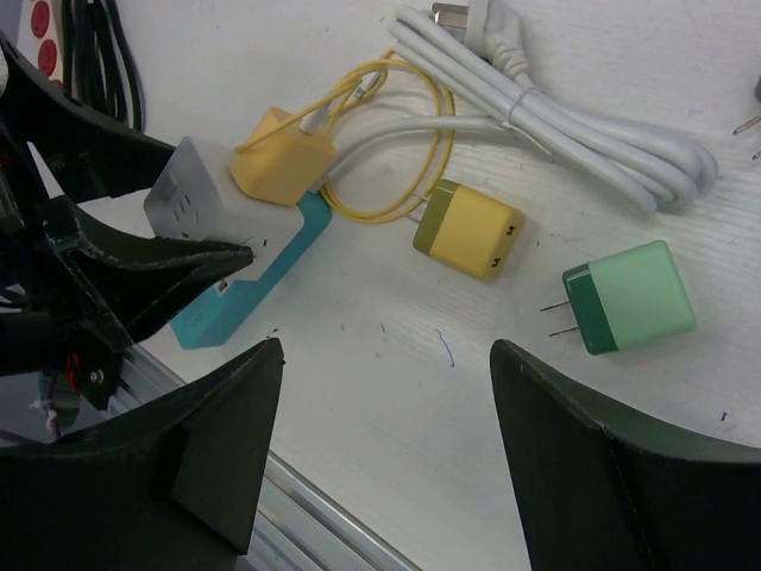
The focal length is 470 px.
With x increasing rightward, is the step dx from the image centre to the white adapter near (196, 202) positive? no
Cropping away the half of the image without the white adapter near (196, 202), which half would be kept, right or left? left
